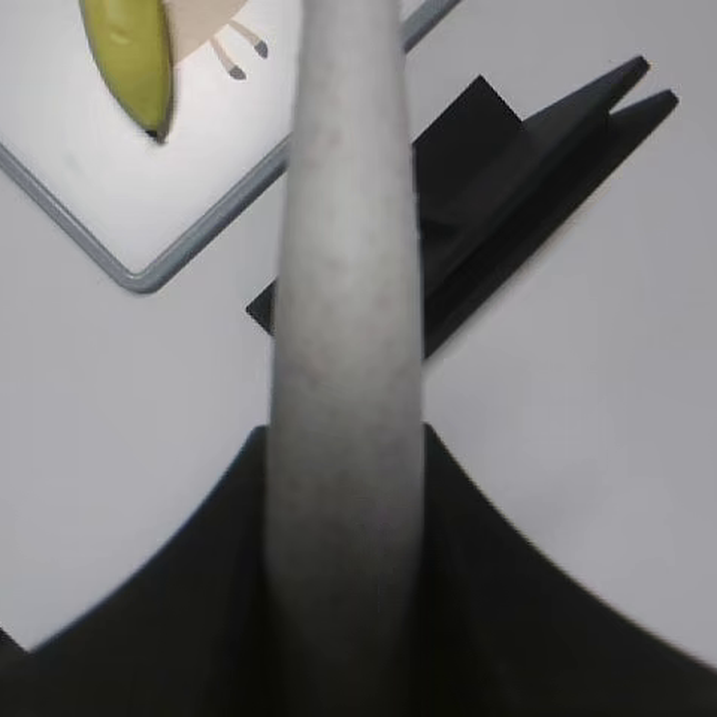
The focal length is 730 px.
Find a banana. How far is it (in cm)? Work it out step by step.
Location: (127, 30)
Endpoints: (101, 75), (172, 61)
Span in pixels = sqrt((172 - 101)^2 + (75 - 61)^2) = 72 px
True span ≈ 2.9 cm
Depth = focal length * true span / span in pixels = 730 * 2.9 / 72 = 29.4 cm
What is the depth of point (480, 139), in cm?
34.8
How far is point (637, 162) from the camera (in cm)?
36.1
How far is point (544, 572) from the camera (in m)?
0.078
